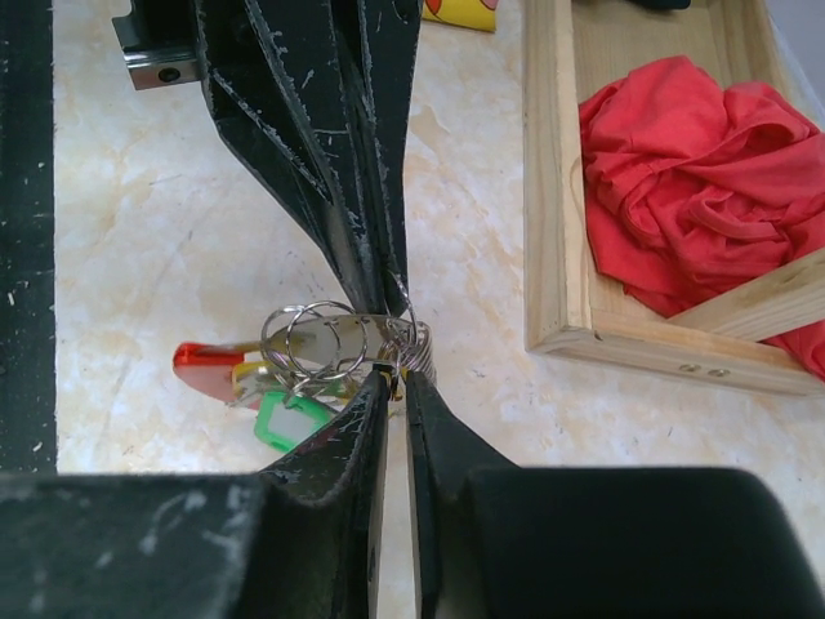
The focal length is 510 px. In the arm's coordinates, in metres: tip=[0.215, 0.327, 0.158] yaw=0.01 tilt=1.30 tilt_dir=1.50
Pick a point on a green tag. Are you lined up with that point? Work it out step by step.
Green tag: at (281, 426)
Where the gripper would land if lowered straight down: (324, 451)
Error right in the picture: about -0.031 m
Error up in the picture: about -0.008 m (as if seen from straight overhead; perspective puts the point's pixel above the landing spot)
Picture right, in the arm's axes = (cos(yaw), sin(yaw)) = (cos(0.01), sin(0.01)) = (1.000, 0.010)
Picture up, in the arm's axes = (-sin(yaw), cos(yaw)) = (-0.010, 1.000)
Move = error right * picture right + error up * picture up = -0.031 * (1.000, 0.010) + (-0.008) * (-0.010, 1.000) = (-0.031, -0.008) m
Goal = tip + move = (0.215, 0.327) + (-0.031, -0.008) = (0.184, 0.319) m
Length of the move = sqrt((-0.031)^2 + (-0.008)^2) = 0.032 m
Lined up (within 0.02 m)? 0.032 >= 0.02, so no
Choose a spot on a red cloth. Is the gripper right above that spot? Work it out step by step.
Red cloth: at (705, 174)
Where the gripper would land if lowered straight down: (324, 451)
Error right in the picture: about 0.224 m
Error up in the picture: about 0.175 m
Picture right, in the arm's axes = (cos(yaw), sin(yaw)) = (cos(0.01), sin(0.01)) = (1.000, 0.010)
Picture up, in the arm's axes = (-sin(yaw), cos(yaw)) = (-0.010, 1.000)
Move = error right * picture right + error up * picture up = 0.224 * (1.000, 0.010) + 0.175 * (-0.010, 1.000) = (0.222, 0.177) m
Goal = tip + move = (0.215, 0.327) + (0.222, 0.177) = (0.437, 0.504) m
Length of the move = sqrt(0.222^2 + 0.177^2) = 0.284 m
Lined up (within 0.02 m)? 0.284 >= 0.02, so no
